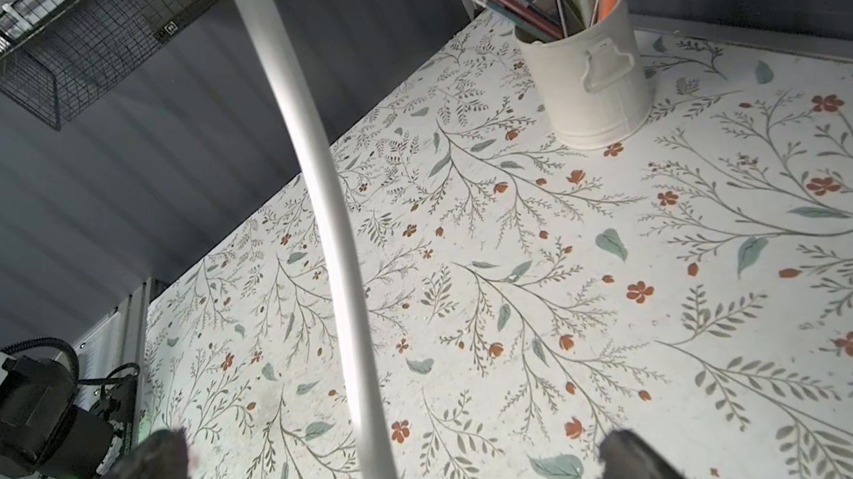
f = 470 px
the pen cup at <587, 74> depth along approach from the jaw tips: 32 centimetres.
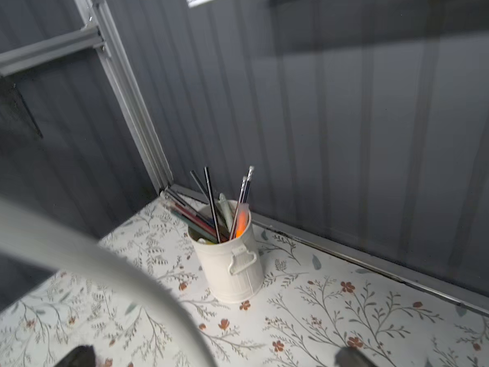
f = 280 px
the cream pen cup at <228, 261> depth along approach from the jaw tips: 23 centimetres.
